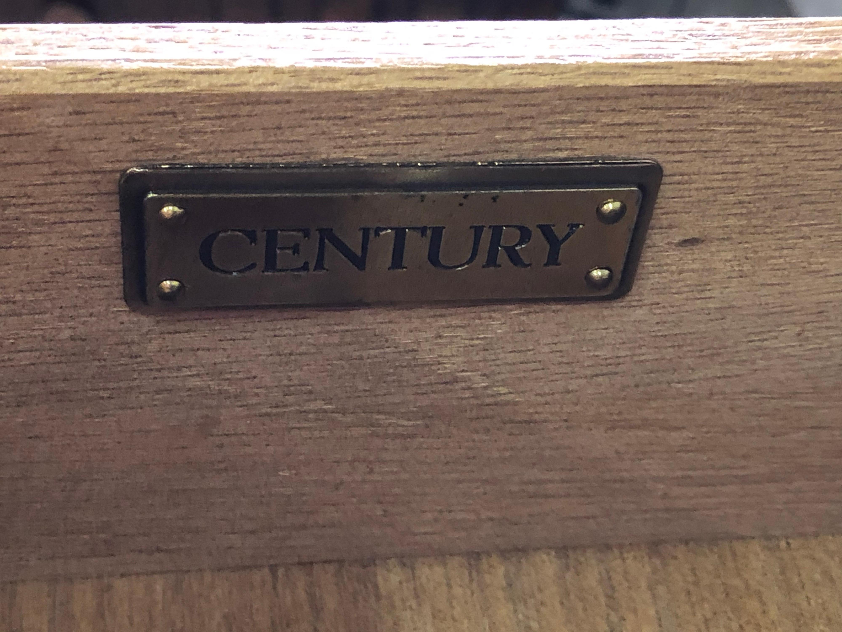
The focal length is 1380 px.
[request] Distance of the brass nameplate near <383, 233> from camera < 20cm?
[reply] yes
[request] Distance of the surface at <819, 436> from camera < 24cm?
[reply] yes
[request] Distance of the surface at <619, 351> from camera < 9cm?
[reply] no
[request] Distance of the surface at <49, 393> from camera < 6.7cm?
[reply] no
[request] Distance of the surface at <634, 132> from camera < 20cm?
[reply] yes
